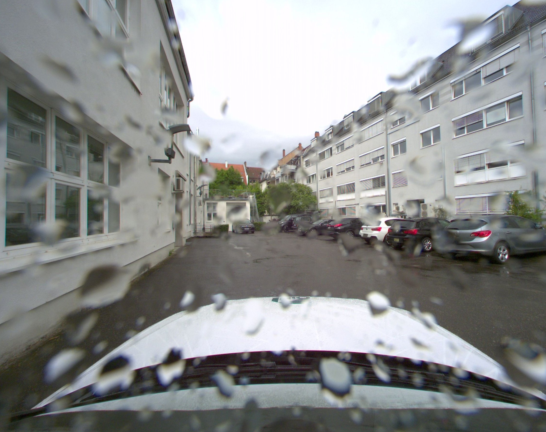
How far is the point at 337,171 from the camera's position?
109 feet

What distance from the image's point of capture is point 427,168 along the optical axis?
1981 cm

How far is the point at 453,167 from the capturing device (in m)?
17.6

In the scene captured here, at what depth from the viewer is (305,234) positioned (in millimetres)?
20551

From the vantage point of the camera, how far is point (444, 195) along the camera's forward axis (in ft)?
60.0

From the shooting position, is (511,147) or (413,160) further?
(413,160)

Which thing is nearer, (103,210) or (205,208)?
(103,210)

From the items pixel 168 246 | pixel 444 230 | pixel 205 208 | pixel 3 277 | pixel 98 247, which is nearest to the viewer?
pixel 3 277

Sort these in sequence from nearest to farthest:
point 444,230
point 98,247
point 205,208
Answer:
point 98,247
point 444,230
point 205,208

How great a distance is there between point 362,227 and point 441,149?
39.8 ft

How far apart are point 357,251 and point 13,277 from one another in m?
9.84

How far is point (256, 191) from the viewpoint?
41.9m

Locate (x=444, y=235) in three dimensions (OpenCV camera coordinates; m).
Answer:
(6.04, 0.68, 7.88)

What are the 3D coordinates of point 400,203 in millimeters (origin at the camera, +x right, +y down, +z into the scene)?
(12761, -1244, 22604)

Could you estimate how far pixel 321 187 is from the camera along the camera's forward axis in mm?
37864

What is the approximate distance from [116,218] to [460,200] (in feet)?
70.5

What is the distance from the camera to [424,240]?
934 cm

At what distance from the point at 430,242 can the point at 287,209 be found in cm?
2917

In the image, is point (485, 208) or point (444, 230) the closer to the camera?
point (444, 230)

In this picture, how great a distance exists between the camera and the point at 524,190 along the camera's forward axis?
1353 cm

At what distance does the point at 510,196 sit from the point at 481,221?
8.74 m

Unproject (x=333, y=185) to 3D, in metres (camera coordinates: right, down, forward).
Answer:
(9.08, -4.43, 34.26)

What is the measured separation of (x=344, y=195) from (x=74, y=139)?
30608 mm
